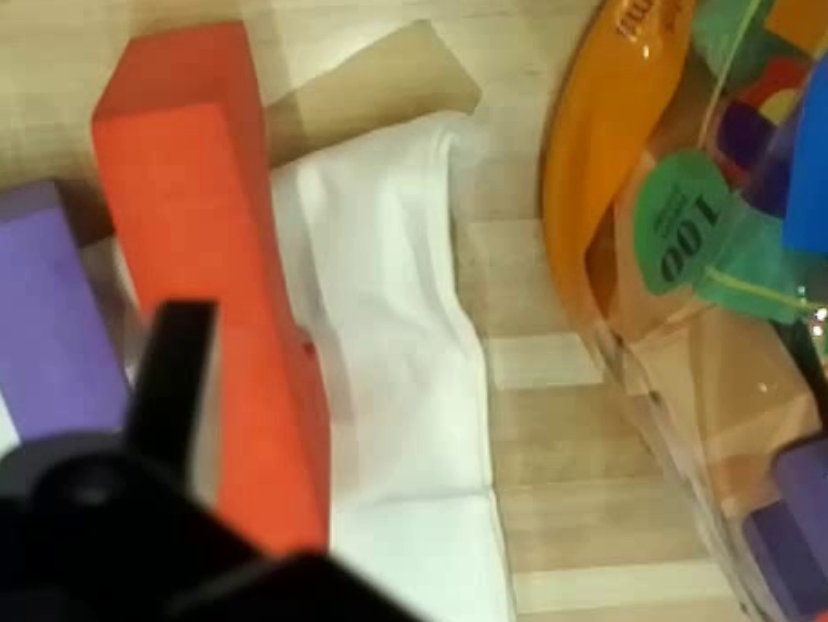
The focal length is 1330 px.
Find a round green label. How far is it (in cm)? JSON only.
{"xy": [685, 193], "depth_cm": 37.6}
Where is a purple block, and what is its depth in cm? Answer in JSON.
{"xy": [9, 247], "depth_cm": 39.7}
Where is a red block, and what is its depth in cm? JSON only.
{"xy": [178, 115], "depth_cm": 33.7}
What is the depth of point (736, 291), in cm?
35.2
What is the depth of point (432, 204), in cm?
39.5
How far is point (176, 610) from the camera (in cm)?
9.3
